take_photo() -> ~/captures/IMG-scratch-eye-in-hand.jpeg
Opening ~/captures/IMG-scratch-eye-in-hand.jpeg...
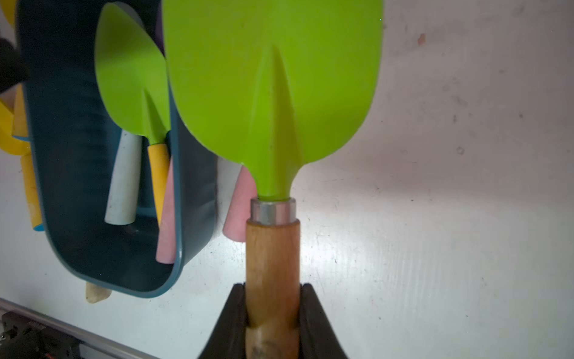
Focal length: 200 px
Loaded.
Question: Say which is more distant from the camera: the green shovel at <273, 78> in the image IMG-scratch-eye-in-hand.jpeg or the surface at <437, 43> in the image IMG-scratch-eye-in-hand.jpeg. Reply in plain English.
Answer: Of the green shovel at <273, 78> in the image IMG-scratch-eye-in-hand.jpeg and the surface at <437, 43> in the image IMG-scratch-eye-in-hand.jpeg, the camera is farther from the surface at <437, 43> in the image IMG-scratch-eye-in-hand.jpeg.

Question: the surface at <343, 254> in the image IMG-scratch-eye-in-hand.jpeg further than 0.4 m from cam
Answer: No.

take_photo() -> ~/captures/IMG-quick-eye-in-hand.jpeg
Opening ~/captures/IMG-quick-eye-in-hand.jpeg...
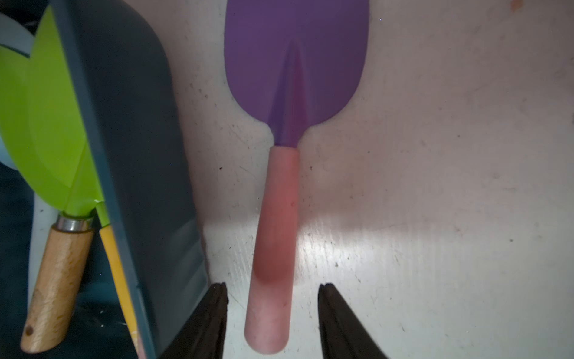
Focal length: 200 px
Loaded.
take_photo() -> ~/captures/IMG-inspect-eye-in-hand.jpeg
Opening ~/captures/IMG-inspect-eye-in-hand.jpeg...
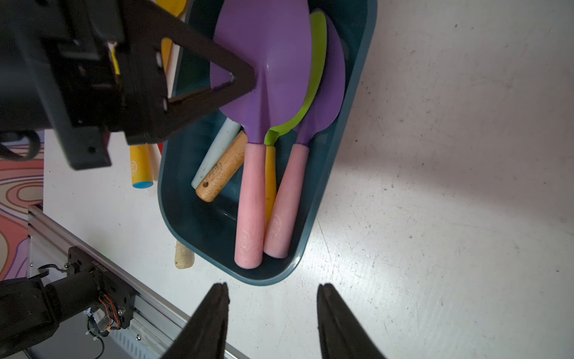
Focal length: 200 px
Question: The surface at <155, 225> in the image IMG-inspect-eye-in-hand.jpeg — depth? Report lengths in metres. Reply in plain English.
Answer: Seen from the camera, the surface at <155, 225> in the image IMG-inspect-eye-in-hand.jpeg lies at a depth of 0.309 m.

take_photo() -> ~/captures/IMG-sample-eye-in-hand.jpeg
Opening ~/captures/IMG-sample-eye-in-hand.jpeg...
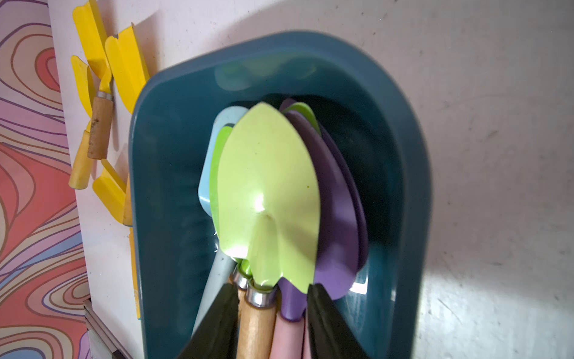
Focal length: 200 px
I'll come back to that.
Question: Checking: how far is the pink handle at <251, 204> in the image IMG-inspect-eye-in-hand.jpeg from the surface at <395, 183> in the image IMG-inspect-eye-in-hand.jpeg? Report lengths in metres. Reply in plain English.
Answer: The straight-line distance between the pink handle at <251, 204> in the image IMG-inspect-eye-in-hand.jpeg and the surface at <395, 183> in the image IMG-inspect-eye-in-hand.jpeg is 0.133 m.

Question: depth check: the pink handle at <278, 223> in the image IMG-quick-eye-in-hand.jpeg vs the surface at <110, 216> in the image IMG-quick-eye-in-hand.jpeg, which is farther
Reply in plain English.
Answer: Of the pink handle at <278, 223> in the image IMG-quick-eye-in-hand.jpeg and the surface at <110, 216> in the image IMG-quick-eye-in-hand.jpeg, the one farther from the camera is the pink handle at <278, 223> in the image IMG-quick-eye-in-hand.jpeg.

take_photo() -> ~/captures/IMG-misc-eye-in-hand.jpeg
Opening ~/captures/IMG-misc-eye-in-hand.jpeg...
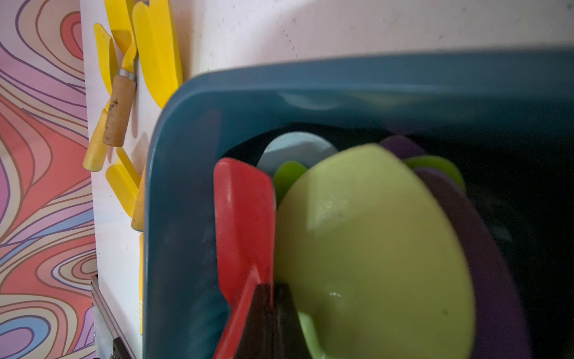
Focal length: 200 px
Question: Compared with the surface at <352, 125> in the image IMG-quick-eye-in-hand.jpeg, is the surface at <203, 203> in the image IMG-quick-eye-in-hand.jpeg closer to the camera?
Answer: No.

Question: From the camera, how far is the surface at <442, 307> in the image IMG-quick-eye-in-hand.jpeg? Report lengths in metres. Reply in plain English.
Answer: In camera coordinates, the surface at <442, 307> in the image IMG-quick-eye-in-hand.jpeg has a depth of 0.130 m.

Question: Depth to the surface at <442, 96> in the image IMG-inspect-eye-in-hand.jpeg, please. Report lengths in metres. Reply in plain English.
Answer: The surface at <442, 96> in the image IMG-inspect-eye-in-hand.jpeg has a depth from the camera of 0.177 m.

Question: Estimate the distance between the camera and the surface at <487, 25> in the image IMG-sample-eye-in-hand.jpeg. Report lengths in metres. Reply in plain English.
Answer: The distance from the camera to the surface at <487, 25> in the image IMG-sample-eye-in-hand.jpeg is 0.091 m.

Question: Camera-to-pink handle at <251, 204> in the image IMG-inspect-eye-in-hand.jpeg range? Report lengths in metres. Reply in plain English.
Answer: Looking through the camera, the pink handle at <251, 204> in the image IMG-inspect-eye-in-hand.jpeg is about 0.178 m away.

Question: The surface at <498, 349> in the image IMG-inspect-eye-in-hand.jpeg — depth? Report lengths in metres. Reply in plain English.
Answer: From the lens, the surface at <498, 349> in the image IMG-inspect-eye-in-hand.jpeg is about 0.176 m away.

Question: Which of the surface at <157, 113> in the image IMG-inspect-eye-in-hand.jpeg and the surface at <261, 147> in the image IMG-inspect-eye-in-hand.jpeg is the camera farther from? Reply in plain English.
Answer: Comparing the surface at <261, 147> in the image IMG-inspect-eye-in-hand.jpeg and the surface at <157, 113> in the image IMG-inspect-eye-in-hand.jpeg, the more distant object is the surface at <261, 147> in the image IMG-inspect-eye-in-hand.jpeg.

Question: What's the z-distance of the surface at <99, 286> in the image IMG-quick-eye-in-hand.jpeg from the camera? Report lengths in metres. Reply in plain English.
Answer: The photo places the surface at <99, 286> in the image IMG-quick-eye-in-hand.jpeg at a depth of 0.167 m.

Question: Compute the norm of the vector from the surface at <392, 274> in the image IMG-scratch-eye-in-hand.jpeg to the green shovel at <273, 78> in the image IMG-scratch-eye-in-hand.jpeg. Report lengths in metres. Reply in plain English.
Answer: A string stretched from the surface at <392, 274> in the image IMG-scratch-eye-in-hand.jpeg to the green shovel at <273, 78> in the image IMG-scratch-eye-in-hand.jpeg would measure 0.172 m.

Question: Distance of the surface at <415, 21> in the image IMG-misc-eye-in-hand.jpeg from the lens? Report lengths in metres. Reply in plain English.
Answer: The camera sees the surface at <415, 21> in the image IMG-misc-eye-in-hand.jpeg at a depth of 0.088 m.

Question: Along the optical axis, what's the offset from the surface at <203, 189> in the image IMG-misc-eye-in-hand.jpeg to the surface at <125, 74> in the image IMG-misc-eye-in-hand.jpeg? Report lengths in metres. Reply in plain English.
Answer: Depth-wise, the surface at <125, 74> in the image IMG-misc-eye-in-hand.jpeg exceeds the surface at <203, 189> in the image IMG-misc-eye-in-hand.jpeg by 0.126 m.

